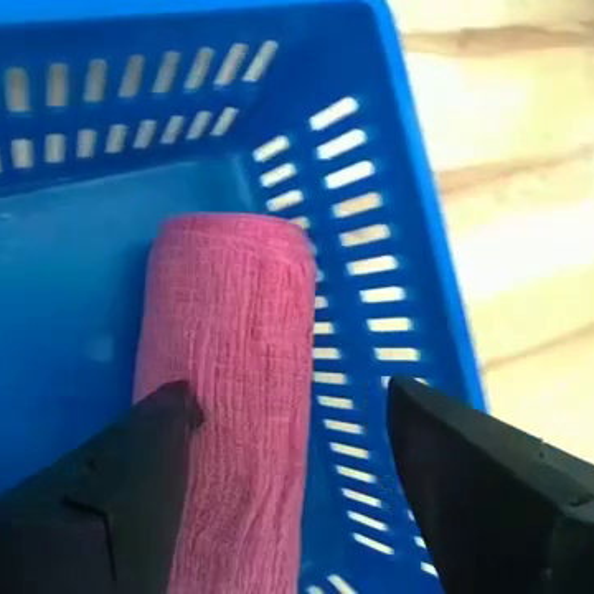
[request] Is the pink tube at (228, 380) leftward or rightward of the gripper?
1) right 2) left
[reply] 2) left
